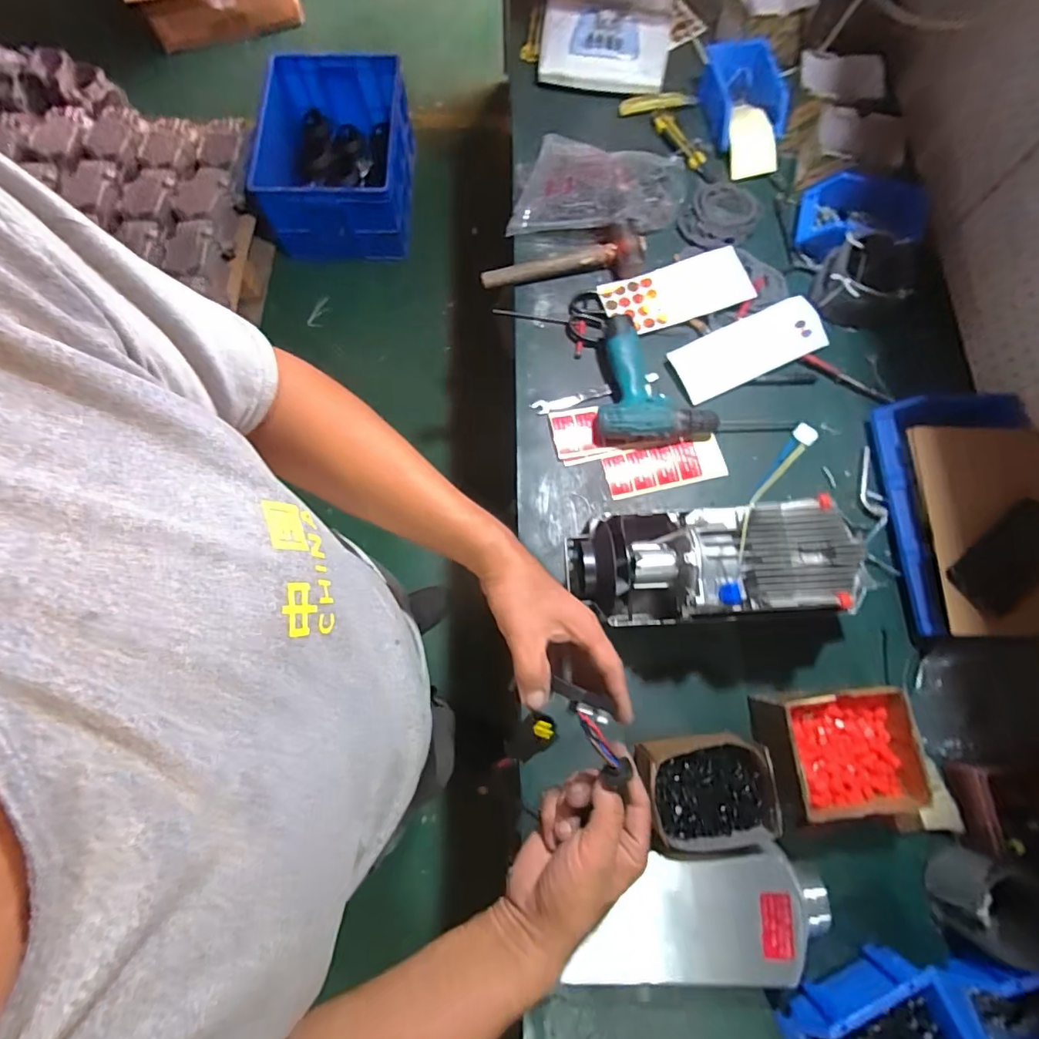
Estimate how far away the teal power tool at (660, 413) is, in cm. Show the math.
Edges: (626, 315), (626, 447)
True span parallel to the image plane ≈ 20.7 cm
Span in pixels = 447 − 315 = 132 px
Focal length ≈ 510 px
Distance from the camera = focal length × true span / span in pixels = 510 × 20.7 / 132 = 80.0 cm
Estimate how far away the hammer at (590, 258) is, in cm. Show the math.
Edges: (481, 274), (643, 259)
True span parallel to the image plane ≈ 27.7 cm
Span in pixels = √((643 − 481)² + (274 − 259)²) = 163 px
Distance from the camera = focal length × true span / span in pixels = 510 × 27.7 / 163 = 86.7 cm
